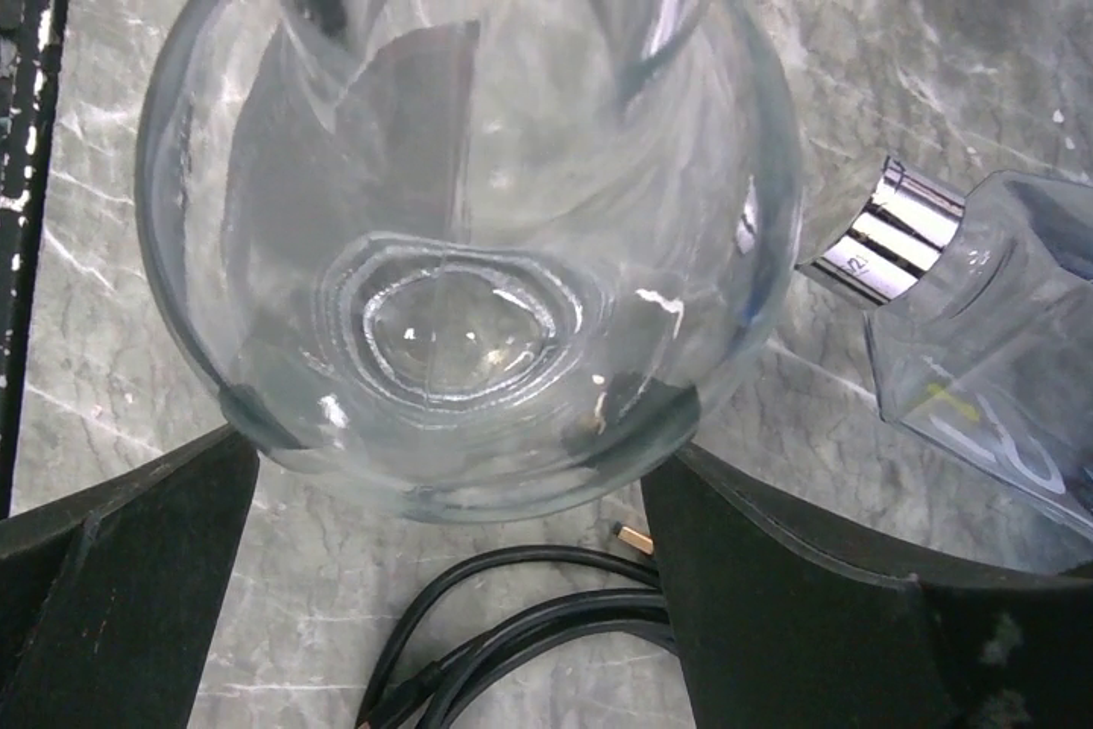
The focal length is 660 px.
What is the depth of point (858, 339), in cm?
23.2
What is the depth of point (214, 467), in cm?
12.8
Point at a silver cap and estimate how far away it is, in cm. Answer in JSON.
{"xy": [893, 239], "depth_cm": 14.7}
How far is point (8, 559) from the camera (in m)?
0.07
